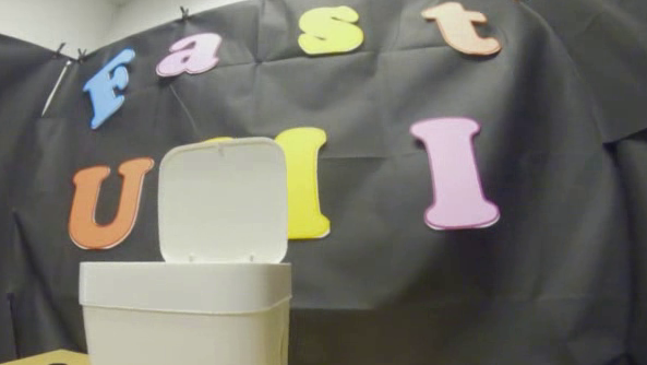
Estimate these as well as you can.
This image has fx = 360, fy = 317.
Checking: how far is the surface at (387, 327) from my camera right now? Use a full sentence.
Seen from the camera, the surface at (387, 327) lies at a depth of 0.669 metres.

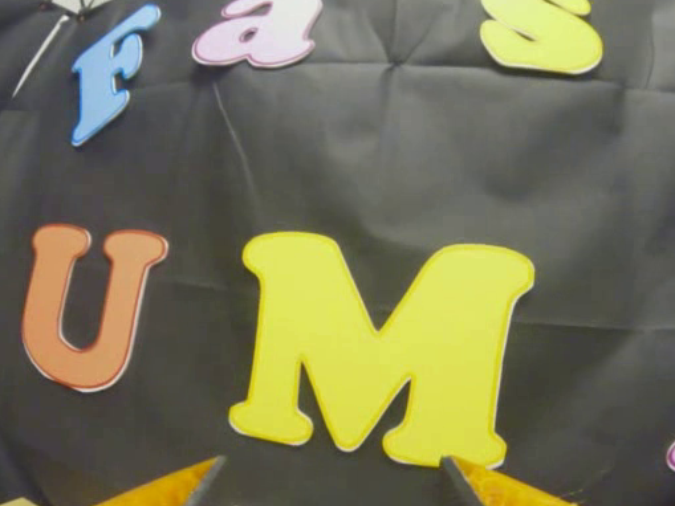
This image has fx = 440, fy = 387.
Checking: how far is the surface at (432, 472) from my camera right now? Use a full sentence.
Seen from the camera, the surface at (432, 472) lies at a depth of 0.430 metres.

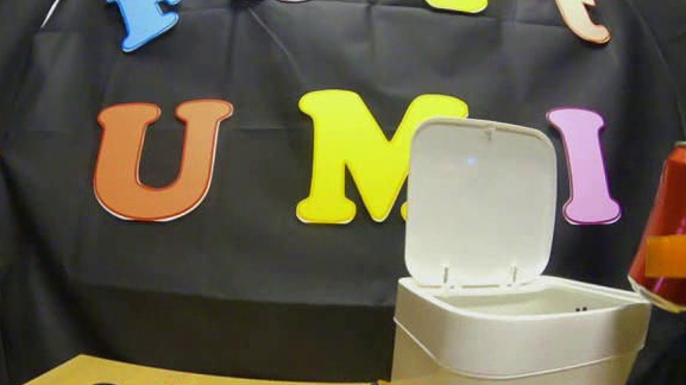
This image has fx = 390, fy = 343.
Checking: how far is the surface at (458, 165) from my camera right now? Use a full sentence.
Seen from the camera, the surface at (458, 165) lies at a depth of 0.376 metres.

